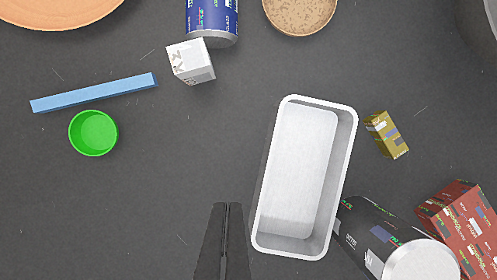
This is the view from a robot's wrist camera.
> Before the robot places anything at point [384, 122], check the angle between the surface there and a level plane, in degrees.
0°
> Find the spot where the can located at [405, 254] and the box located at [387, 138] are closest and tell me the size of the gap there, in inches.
2.1 inches
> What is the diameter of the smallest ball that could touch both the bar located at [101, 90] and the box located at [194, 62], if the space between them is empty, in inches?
1.3 inches
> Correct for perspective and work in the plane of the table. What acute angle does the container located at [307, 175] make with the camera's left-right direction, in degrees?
78°
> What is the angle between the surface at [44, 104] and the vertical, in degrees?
90°
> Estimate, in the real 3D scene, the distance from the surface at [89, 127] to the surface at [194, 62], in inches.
6.3 inches
